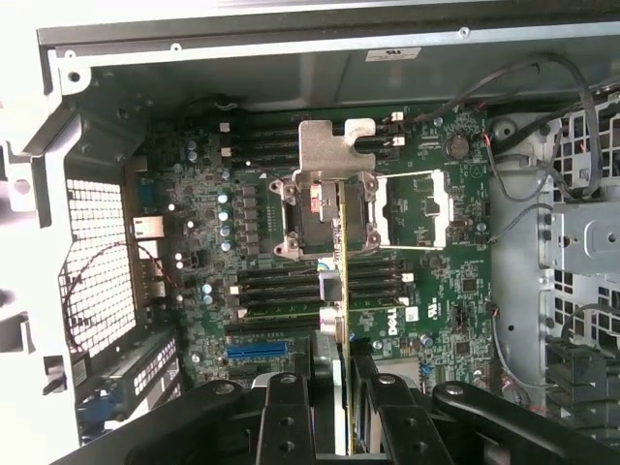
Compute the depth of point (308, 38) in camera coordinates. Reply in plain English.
Point (308, 38) is at a depth of 7.1 inches.
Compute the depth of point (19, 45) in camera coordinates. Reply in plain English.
Point (19, 45) is at a depth of 6.9 inches.
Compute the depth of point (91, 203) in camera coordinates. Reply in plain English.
Point (91, 203) is at a depth of 9.9 inches.
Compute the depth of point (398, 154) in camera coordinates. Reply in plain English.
Point (398, 154) is at a depth of 12.8 inches.
